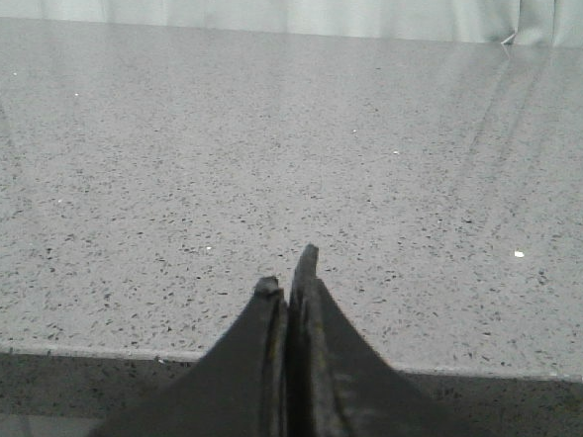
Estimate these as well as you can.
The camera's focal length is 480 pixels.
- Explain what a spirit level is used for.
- A spirit level is used to check whether a surface is perfectly horizontal or vertical.
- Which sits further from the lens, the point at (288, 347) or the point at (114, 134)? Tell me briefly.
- The point at (114, 134) is more distant.
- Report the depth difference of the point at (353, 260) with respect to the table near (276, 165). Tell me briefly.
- Looks like -9.1 cm.
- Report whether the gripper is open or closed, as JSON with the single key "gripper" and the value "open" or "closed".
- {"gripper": "closed"}
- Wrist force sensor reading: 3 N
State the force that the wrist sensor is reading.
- The wrist sensor is reading a force of 3 N.
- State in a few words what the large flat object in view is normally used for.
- Holding things and working on
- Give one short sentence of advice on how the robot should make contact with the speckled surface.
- Lower the gripper slowly and touch the surface gently, since it looks hard and could damage the fingertips.
